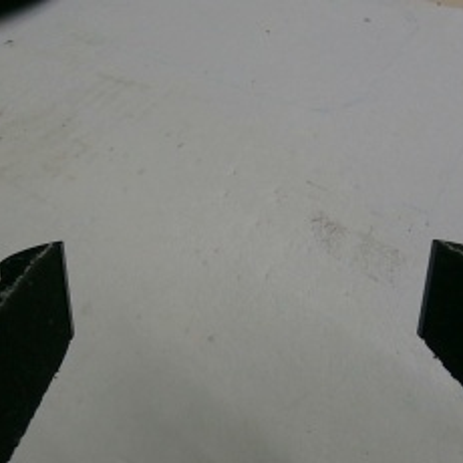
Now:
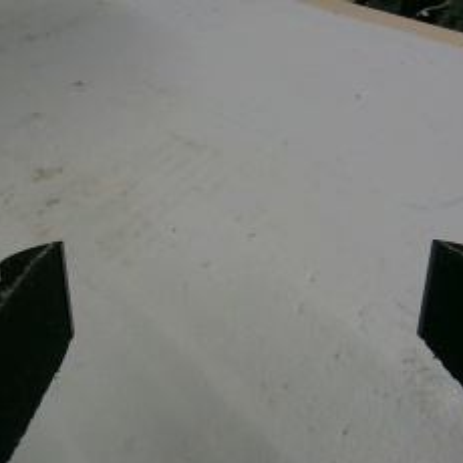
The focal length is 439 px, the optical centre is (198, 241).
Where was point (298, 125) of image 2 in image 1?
[217, 58]
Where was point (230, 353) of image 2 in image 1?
[168, 233]
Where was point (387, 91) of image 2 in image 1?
[293, 25]
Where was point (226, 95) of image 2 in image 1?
[150, 40]
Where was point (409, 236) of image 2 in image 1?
[314, 132]
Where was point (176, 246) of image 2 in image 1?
[114, 161]
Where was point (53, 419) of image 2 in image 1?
hidden
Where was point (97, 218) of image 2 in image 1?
[39, 147]
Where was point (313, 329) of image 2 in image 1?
[237, 207]
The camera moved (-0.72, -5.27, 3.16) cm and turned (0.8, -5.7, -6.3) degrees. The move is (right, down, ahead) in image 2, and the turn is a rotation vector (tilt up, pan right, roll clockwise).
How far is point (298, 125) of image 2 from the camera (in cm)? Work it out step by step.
In image 1: (217, 58)
Lens distortion: small
Without the rotation = (217, 58) rotated by (-0.8, 5.7, 6.3) degrees = (281, 69)
Shift in y = 69 − 125 = -56 px
Pixels from centre = 69 − 241 = -172 px
Depth = (focal length × move down − pixels from centre × move ahead) ÷ shift = (439 × (-5.27) − (-172) × 3.16) ÷ (-56) = (-2313.53 − (-543.52)) ÷ (-56) = -1770.01 ÷ (-56) = 31.6 cm
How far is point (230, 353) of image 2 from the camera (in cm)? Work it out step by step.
In image 1: (168, 233)
Lens distortion: small
Without the rotation = (168, 233) rotated by (-0.8, 5.7, 6.3) degrees = (212, 238)
Shift in y = 238 − 353 = -115 px
Pixels from centre = 238 − 241 = -3 px
Depth = (focal length × move down − pixels from centre × move ahead) ÷ shift = (439 × (-5.27) − (-3) × 3.16) ÷ (-115) = (-2313.53 − (-9.48)) ÷ (-115) = -2304.05 ÷ (-115) = 20.0 cm
